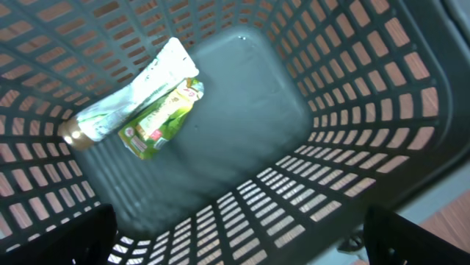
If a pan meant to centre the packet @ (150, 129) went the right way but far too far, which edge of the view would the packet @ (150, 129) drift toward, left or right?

right

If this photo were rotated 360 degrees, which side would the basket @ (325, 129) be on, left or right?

right

